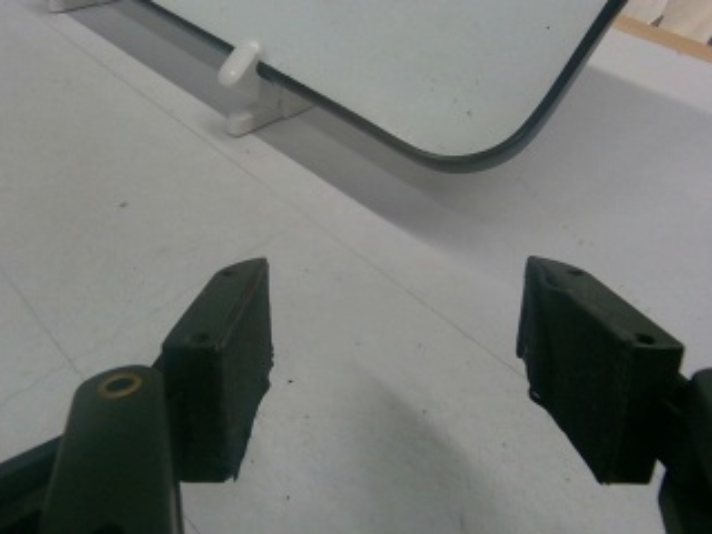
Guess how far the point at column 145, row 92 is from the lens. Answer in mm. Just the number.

238

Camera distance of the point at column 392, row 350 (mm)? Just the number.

153

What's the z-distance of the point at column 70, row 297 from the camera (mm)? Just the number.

155

